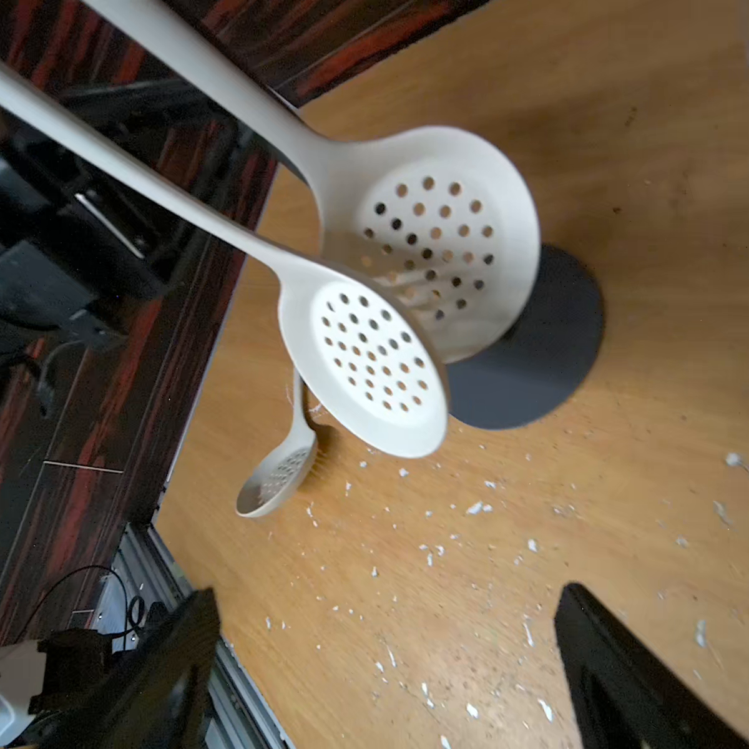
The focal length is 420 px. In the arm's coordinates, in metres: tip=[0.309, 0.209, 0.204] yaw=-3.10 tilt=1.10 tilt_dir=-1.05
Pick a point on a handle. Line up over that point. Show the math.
Handle: pixel (308, 144)
Going straight down, the gripper lands at: (622, 599)
Error right in the image ≈ -0.028 m
Error up in the image ≈ 0.156 m
Image right, in the arm's axes = (cos(yaw), sin(yaw)) = (cos(-3.10), sin(-3.10)) = (-0.999, -0.042)
Image up, in the arm's axes = (-sin(yaw), cos(yaw)) = (0.042, -0.999)
Move = error right × image right + error up × image up = -0.028 × (-0.999, -0.042) + 0.156 × (0.042, -0.999) = (0.035, -0.155) m
Goal = tip + move = (0.309, 0.209) + (0.035, -0.155) = (0.344, 0.054) m
Length of the move = √(0.035² + (-0.155)²) = 0.159 m
Lined up to begin with (within 0.02 m)? 0.159 ≥ 0.02, so no
